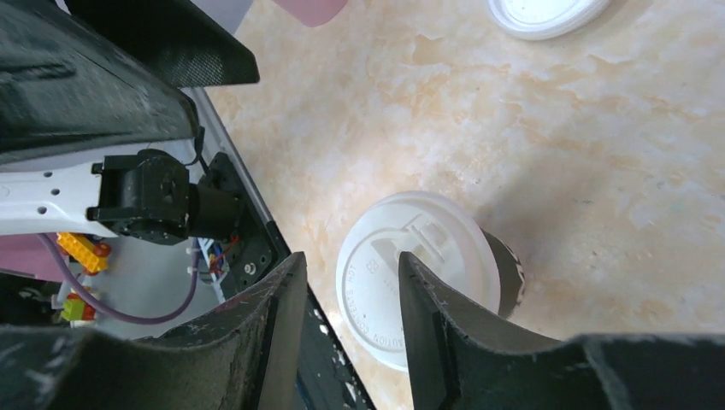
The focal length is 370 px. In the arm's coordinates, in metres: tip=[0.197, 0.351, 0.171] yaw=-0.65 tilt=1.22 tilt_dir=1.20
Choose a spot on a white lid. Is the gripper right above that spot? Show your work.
White lid: pixel (416, 222)
Where the gripper would land: (485, 279)
Gap right in the picture ≈ 0.010 m (measured in the arm's xy plane; from this camera angle, the point appears left of the landing spot)
Gap up in the picture ≈ 0.019 m
Picture right, in the arm's axes = (cos(yaw), sin(yaw)) = (cos(-0.65), sin(-0.65)) = (0.796, -0.605)
Picture up, in the arm's axes = (-sin(yaw), cos(yaw)) = (0.605, 0.796)
Move = gap right × picture right + gap up × picture up = 0.010 × (0.796, -0.605) + 0.019 × (0.605, 0.796) = (0.019, 0.009) m
Target = tip + move = (0.197, 0.351) + (0.019, 0.009) = (0.216, 0.360) m
Length of the move = √(0.019² + 0.009²) = 0.021 m
Lined up (within 0.02 m)? 0.021 ≥ 0.02, so no
